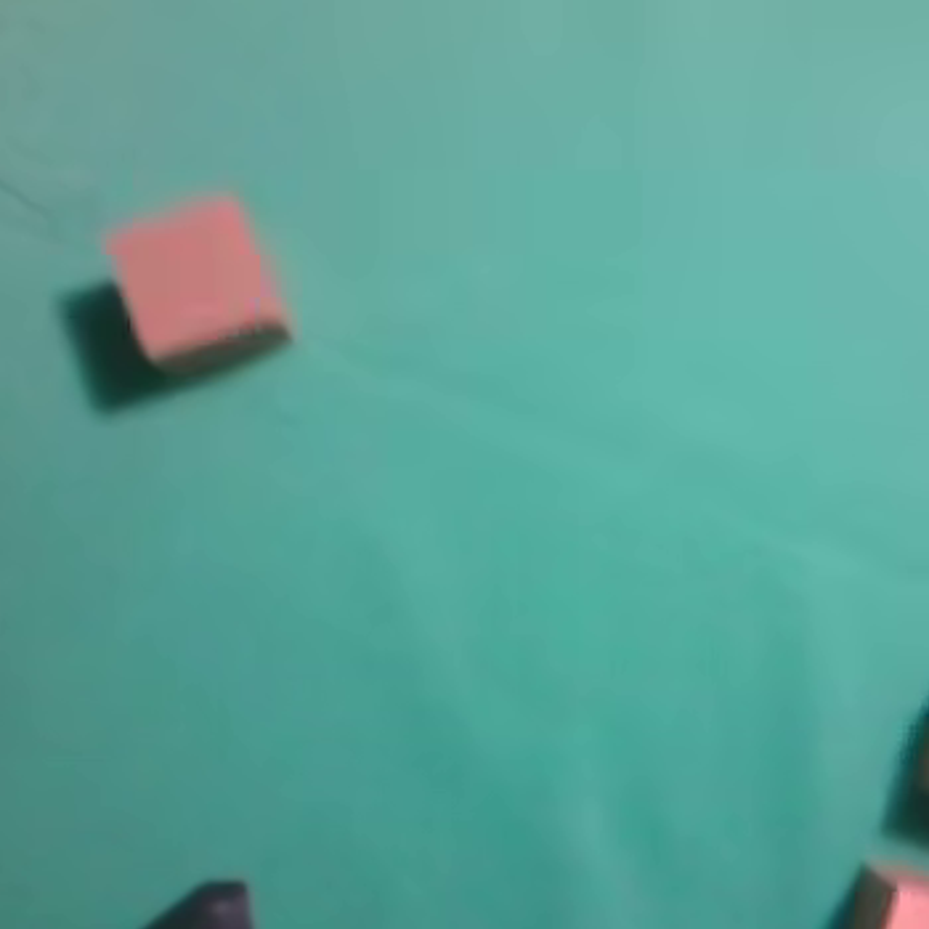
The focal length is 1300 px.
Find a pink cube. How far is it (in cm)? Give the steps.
Position in the image: (197, 285)
Opposite edges: (169, 212), (224, 358)
Apparent size = √((224 - 169)² + (358 - 212)²) = 156 px
Real size ≈ 3.4 cm
Depth = focal length · real size / apparent size = 1300 · 3.4 / 156 = 28.3 cm
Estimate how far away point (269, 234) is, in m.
0.32
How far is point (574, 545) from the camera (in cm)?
32.8
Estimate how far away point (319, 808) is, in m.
0.32
